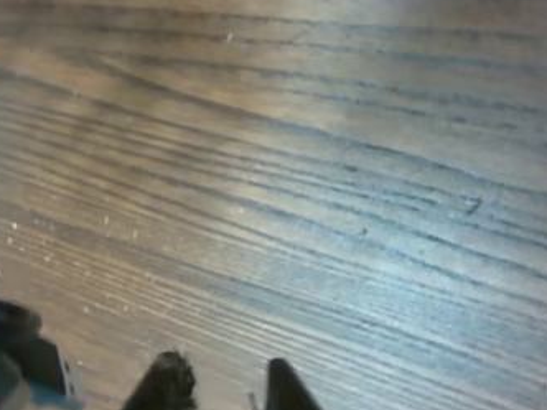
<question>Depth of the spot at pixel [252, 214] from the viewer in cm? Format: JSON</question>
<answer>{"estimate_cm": 17.4}</answer>
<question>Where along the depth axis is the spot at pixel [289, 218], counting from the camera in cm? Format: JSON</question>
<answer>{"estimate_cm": 17.0}</answer>
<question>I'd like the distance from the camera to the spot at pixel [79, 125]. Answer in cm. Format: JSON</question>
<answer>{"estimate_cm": 18.1}</answer>
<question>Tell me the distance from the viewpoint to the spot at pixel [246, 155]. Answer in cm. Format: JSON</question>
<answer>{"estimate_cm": 16.3}</answer>
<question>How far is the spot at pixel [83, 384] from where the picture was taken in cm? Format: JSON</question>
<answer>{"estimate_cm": 27.2}</answer>
